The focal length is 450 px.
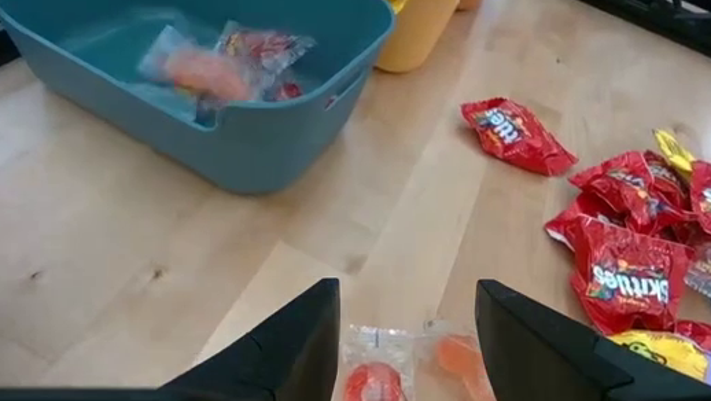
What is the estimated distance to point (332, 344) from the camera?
0.298 feet

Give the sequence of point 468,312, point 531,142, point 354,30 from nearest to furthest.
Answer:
point 468,312 < point 354,30 < point 531,142

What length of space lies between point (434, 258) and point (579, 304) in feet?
0.305

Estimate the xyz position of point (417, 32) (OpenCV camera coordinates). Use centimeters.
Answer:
(4.7, -12.7, 33.9)

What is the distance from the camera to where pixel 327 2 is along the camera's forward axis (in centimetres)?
29.2

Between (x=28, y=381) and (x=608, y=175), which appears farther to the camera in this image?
(x=608, y=175)

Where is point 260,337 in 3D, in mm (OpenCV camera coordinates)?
(-16, 23, 73)

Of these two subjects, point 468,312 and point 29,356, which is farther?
point 468,312

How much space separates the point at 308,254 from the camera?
24.2 cm

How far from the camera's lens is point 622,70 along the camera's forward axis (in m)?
0.473

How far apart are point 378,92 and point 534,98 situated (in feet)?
0.494

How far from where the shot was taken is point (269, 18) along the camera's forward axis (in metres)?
0.317

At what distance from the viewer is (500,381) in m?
0.094

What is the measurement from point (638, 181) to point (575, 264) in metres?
0.089

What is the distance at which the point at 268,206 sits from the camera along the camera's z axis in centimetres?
25.7

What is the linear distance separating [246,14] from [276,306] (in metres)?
0.216

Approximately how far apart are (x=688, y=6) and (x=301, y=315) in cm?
76.9

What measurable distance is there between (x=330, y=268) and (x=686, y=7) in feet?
2.208

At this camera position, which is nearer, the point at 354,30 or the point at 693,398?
the point at 693,398

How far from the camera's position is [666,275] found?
0.852 feet

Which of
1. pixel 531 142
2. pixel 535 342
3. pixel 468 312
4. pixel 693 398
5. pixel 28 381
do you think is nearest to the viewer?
pixel 693 398

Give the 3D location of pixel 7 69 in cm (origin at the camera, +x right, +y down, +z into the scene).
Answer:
(-21.3, -8.0, 28.4)

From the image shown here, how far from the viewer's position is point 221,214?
247mm
